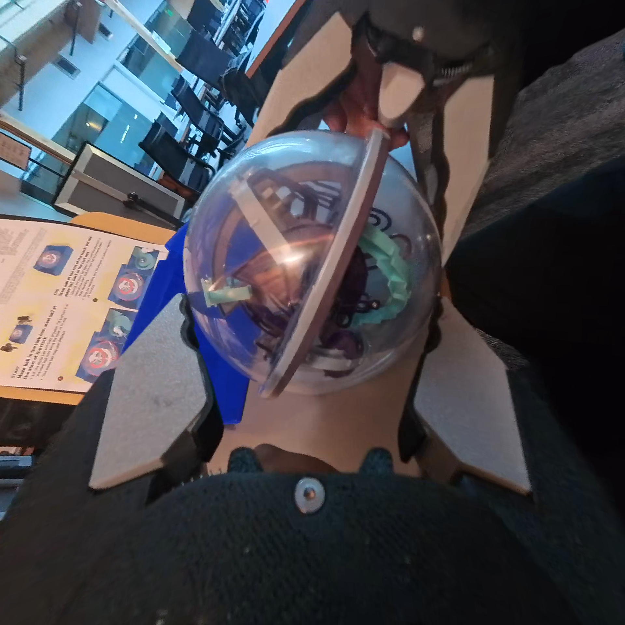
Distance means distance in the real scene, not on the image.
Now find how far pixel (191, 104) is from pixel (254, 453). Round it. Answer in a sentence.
My estimate is 426 centimetres.
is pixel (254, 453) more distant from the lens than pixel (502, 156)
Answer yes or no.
no
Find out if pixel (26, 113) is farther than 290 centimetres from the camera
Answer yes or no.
yes
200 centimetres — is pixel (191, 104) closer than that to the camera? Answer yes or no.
no
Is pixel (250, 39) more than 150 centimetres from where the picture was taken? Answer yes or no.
yes
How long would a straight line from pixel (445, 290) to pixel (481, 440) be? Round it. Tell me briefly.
Somewhere around 16 centimetres.
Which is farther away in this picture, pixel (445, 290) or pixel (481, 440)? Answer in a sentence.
Pixel (445, 290) is the farther one.
